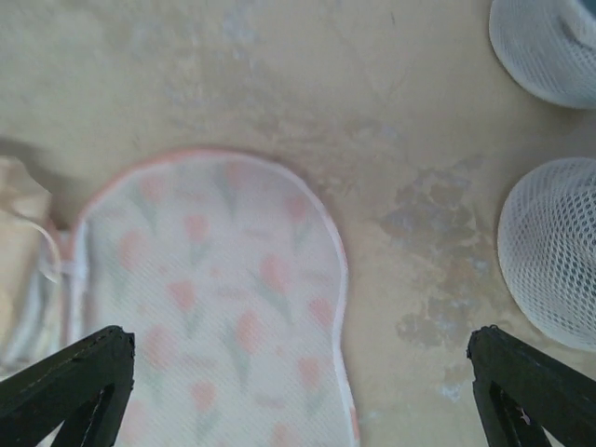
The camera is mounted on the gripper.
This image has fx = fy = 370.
**Left or right of the gripper: the pink edging at (x=201, y=151)?**
left

**Along the direction of approach, how far does the pink edging at (x=201, y=151) lie ahead of the tips?**
20.7 cm

